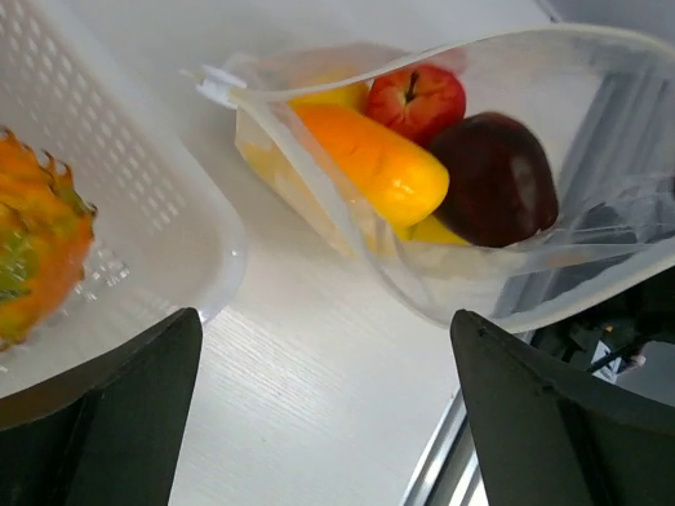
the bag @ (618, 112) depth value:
57.1 cm
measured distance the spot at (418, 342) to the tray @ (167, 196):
24.6 cm
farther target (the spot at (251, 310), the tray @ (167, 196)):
The spot at (251, 310)
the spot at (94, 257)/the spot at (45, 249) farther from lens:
The spot at (94, 257)
